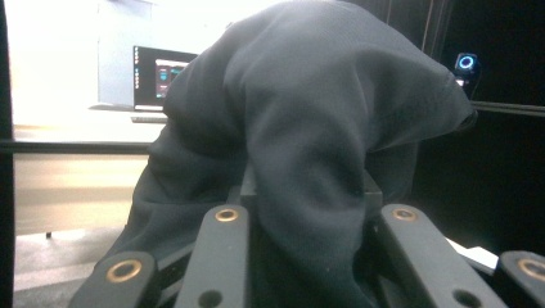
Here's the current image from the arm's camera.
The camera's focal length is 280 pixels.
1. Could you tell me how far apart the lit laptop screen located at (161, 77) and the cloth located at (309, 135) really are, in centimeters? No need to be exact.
Straight line: 160cm.
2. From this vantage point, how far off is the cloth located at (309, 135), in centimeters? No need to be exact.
7cm or so.
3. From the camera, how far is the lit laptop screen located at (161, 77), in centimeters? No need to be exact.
I'd estimate 149cm.
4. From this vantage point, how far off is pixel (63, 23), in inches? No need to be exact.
86in from the camera.
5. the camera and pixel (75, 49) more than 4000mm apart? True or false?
false
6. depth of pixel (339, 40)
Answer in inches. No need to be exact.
Around 3in.
